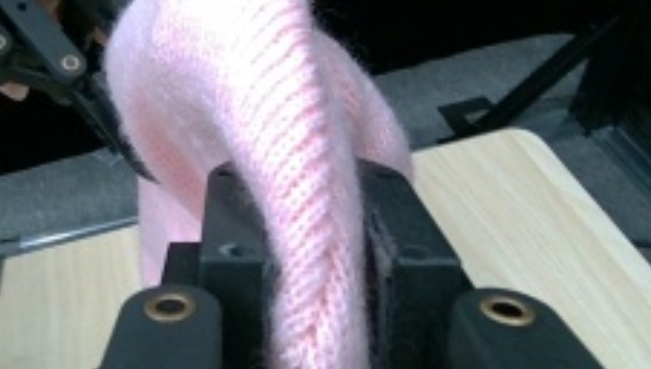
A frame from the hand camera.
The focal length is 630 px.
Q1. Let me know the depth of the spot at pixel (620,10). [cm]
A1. Depth: 137 centimeters.

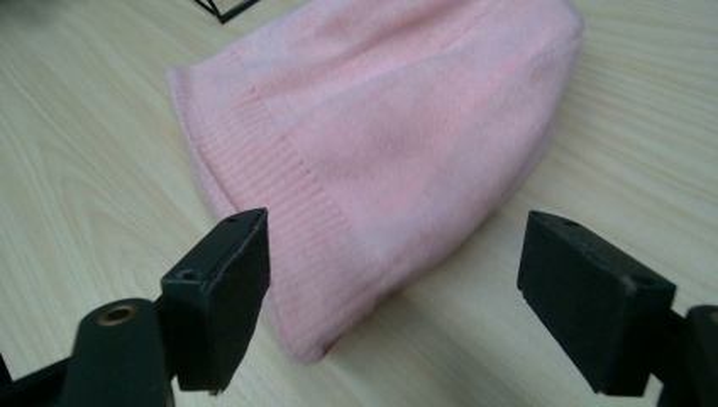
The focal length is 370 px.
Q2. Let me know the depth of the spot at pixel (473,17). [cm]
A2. Depth: 20 centimeters.

